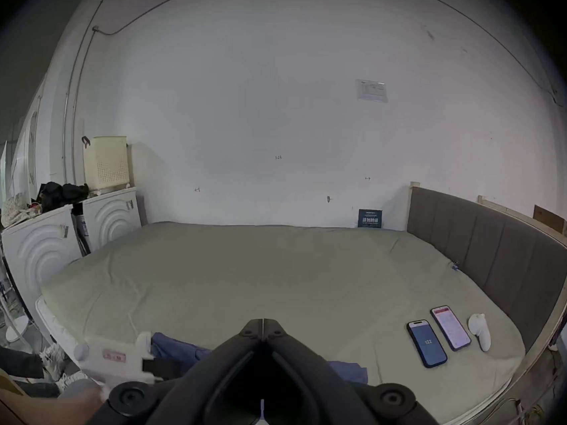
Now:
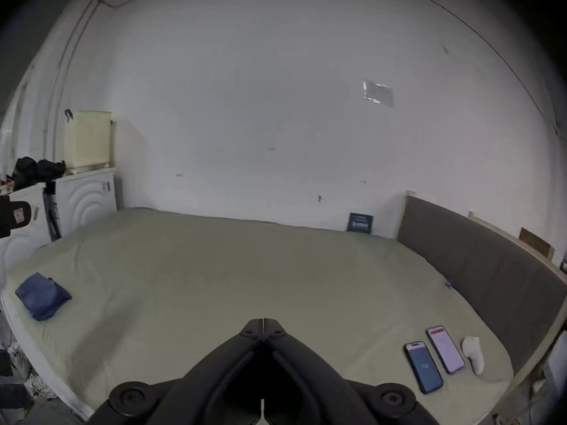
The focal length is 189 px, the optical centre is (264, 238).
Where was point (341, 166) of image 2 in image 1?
[345, 166]
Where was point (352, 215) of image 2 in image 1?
[361, 211]
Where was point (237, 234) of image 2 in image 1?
[253, 238]
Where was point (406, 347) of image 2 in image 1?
[408, 325]
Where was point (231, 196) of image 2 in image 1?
[246, 204]
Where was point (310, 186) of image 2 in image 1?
[318, 188]
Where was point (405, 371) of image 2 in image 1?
[407, 347]
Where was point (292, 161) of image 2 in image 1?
[299, 167]
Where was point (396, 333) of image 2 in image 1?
[399, 312]
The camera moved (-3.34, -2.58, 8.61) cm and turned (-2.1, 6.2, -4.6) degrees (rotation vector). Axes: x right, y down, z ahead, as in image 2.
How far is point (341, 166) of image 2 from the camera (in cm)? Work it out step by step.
Same point in image 1: (345, 166)
Lens distortion: too large to triangulate
Estimated depth ≈ 106.6 cm
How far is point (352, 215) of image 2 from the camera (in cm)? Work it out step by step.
Same point in image 1: (361, 211)
Lens distortion: too large to triangulate
Estimated depth ≈ 116.3 cm
